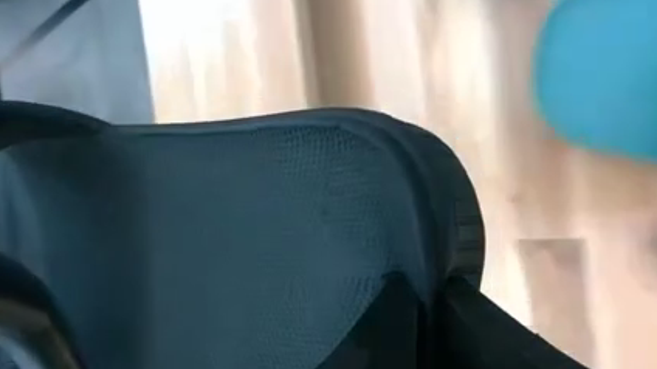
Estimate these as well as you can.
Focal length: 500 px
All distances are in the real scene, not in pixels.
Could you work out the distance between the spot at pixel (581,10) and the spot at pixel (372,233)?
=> 0.178 m
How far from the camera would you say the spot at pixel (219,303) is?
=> 0.147 m
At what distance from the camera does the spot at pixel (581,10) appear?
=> 0.223 m
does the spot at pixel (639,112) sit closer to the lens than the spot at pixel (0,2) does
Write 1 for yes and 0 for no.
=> 1
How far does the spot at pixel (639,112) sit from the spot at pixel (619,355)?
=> 0.130 m
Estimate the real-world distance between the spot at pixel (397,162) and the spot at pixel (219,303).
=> 0.072 m
